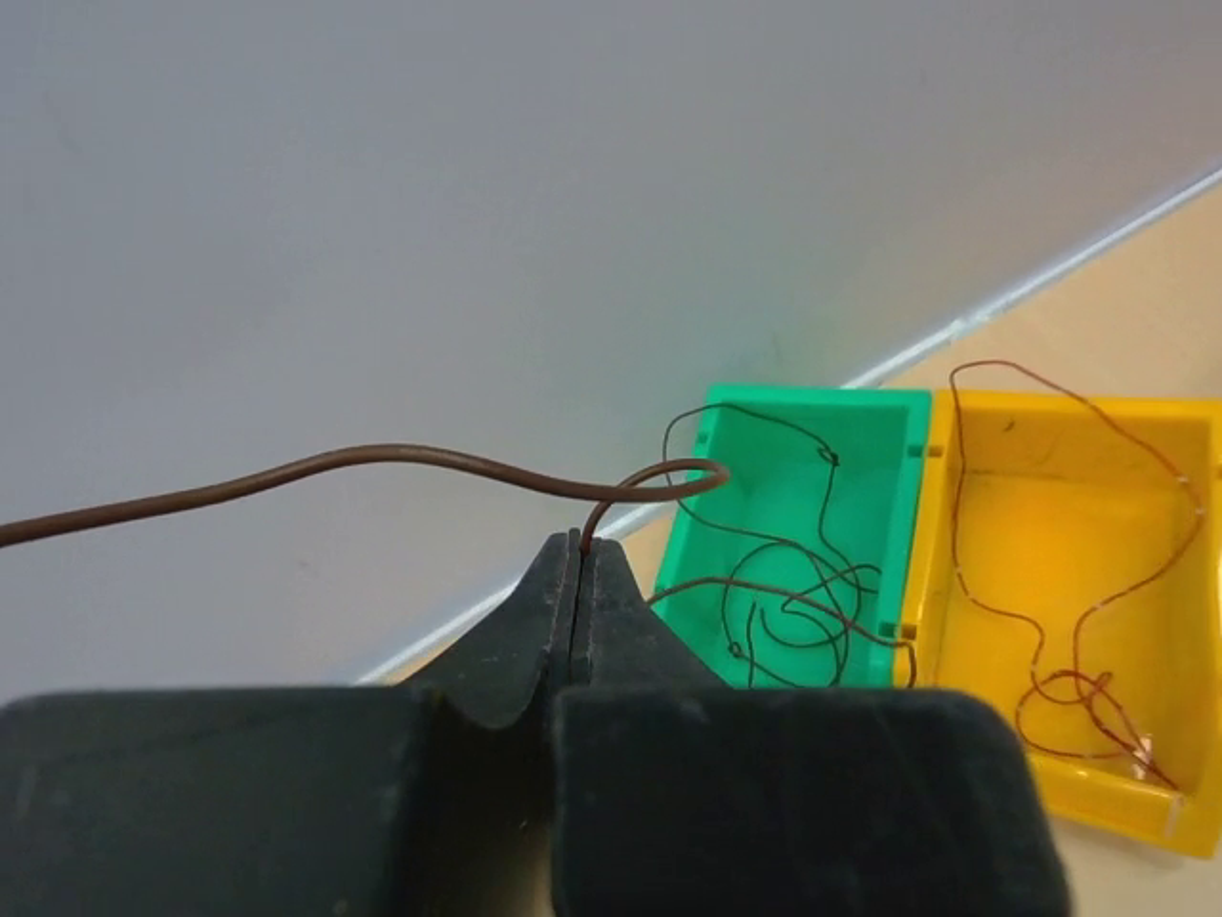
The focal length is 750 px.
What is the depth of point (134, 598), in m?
0.403
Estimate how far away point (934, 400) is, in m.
0.360
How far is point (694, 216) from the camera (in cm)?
34.0
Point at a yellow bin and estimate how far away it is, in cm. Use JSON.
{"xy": [1072, 514], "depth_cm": 38.0}
